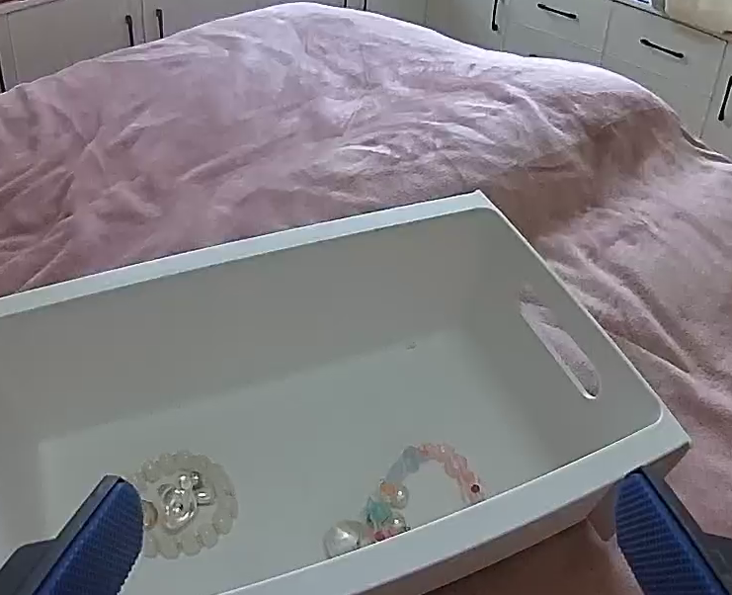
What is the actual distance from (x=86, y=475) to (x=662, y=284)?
0.437m

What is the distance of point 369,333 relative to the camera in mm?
365

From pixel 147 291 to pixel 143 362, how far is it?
49mm

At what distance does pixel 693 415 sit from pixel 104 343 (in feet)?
1.195

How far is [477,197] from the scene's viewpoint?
0.339 m

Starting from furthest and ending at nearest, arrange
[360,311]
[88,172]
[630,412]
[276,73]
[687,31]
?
[687,31] → [276,73] → [88,172] → [360,311] → [630,412]

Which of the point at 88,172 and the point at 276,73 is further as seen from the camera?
the point at 276,73

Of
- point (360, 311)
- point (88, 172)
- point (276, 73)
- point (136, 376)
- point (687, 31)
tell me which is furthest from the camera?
point (687, 31)

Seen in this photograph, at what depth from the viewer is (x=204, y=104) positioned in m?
0.721

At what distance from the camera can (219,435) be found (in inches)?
12.97

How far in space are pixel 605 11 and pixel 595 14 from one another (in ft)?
0.117

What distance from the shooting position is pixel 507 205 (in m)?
0.494

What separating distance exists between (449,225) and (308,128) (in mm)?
367

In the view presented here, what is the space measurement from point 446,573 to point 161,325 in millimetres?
182

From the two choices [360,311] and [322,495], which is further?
[360,311]

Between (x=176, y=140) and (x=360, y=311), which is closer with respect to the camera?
(x=360, y=311)

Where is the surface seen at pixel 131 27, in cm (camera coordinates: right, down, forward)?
(-59.4, -68.2, 134.7)

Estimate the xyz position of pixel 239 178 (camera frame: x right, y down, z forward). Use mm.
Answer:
(-119, -112, 558)

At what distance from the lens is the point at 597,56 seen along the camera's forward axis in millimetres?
1586

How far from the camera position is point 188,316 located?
0.299 m

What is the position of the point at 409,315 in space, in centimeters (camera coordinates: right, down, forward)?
(2.6, 1.1, 36.8)

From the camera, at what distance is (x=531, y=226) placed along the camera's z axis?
1.640 feet

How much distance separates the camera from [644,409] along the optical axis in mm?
249
